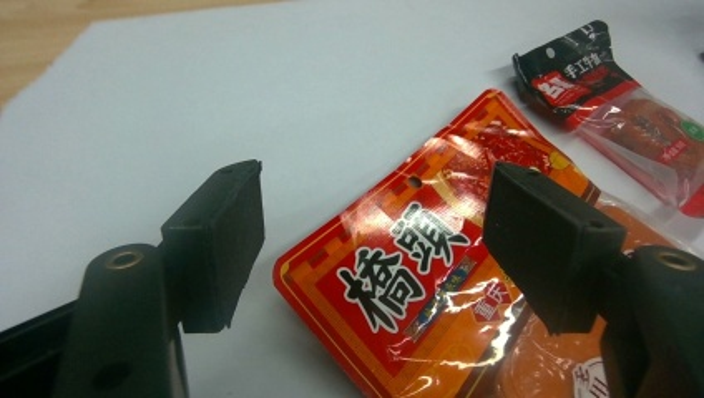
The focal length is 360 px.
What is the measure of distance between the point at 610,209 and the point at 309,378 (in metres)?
0.174

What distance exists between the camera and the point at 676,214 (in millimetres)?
220

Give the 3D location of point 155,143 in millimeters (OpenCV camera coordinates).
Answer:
(-100, -29, 183)

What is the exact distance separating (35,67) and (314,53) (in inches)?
6.38

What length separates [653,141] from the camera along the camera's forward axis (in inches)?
8.83

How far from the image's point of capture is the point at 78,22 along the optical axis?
230mm

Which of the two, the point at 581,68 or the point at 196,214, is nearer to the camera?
the point at 196,214

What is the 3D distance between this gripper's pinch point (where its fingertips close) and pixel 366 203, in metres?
0.066

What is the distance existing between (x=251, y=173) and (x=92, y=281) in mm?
44

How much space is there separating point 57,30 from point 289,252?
219 mm

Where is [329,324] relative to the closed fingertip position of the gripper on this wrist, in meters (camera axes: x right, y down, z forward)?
(-0.013, 0.051, 0.026)

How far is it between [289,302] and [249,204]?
0.164 ft

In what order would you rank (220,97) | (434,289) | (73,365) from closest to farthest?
(73,365)
(434,289)
(220,97)

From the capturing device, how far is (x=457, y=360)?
13.5 cm

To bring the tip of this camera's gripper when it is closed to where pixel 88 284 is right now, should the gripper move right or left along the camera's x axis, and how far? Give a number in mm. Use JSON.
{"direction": "left", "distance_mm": 52}

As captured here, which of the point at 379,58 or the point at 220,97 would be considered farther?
the point at 379,58

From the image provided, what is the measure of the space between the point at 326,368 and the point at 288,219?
0.068 meters

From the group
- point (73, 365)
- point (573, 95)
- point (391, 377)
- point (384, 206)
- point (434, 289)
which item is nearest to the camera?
point (73, 365)

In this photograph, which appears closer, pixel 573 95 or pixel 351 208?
pixel 351 208

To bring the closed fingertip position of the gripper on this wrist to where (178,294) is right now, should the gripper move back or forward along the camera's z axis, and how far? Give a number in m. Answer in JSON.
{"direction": "back", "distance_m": 0.032}

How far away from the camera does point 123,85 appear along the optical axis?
7.96 inches

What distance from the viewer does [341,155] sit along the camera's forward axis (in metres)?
0.201

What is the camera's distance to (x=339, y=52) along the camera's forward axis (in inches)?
9.99

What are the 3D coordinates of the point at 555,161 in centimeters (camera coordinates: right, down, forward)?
(12.0, -2.2, 21.2)

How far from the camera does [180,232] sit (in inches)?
2.82

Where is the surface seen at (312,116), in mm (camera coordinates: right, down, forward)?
(-23, -49, 214)

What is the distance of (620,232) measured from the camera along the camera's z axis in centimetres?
7.2
